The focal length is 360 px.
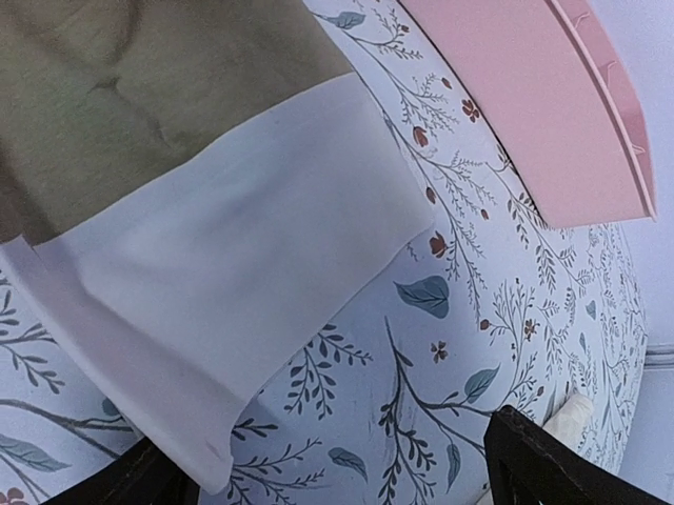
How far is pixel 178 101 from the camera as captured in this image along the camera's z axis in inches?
4.08

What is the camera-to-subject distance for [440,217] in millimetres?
169

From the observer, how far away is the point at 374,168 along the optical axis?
148 millimetres

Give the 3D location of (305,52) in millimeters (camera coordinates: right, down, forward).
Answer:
(-14, -83, 135)

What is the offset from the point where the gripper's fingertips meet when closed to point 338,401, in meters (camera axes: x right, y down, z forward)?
(-0.002, 0.003, 0.031)

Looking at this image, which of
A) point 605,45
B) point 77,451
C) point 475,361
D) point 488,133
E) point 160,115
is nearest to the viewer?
point 77,451

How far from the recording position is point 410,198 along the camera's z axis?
0.158 m

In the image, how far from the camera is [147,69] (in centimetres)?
9.8

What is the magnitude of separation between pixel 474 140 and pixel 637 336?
1.430 ft

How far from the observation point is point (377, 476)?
12.7 centimetres

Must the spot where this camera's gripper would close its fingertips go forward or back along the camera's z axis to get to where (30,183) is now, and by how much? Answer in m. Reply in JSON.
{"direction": "back", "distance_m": 0.019}

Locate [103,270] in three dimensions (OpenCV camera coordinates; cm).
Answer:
(-6.7, 0.6, 8.6)

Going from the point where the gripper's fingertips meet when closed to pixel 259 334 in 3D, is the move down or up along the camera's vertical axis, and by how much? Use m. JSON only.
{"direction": "up", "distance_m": 0.025}

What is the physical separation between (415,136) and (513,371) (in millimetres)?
144

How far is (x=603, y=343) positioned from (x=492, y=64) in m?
0.291

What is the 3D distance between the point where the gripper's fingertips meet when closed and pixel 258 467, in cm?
3.7

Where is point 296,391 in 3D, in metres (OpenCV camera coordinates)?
(-0.015, 0.049, 0.116)

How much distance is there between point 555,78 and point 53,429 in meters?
0.261

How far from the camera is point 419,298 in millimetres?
153

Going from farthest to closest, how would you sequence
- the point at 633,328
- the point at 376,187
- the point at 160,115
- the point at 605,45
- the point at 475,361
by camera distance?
the point at 633,328
the point at 605,45
the point at 475,361
the point at 376,187
the point at 160,115

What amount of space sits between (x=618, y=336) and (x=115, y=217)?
465 mm

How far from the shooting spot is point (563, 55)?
14.1 cm

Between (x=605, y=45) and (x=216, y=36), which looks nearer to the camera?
(x=216, y=36)

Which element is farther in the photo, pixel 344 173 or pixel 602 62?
pixel 602 62

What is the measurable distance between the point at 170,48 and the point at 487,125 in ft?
0.621

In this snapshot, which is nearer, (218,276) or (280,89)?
(218,276)

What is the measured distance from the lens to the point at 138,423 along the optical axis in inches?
3.19
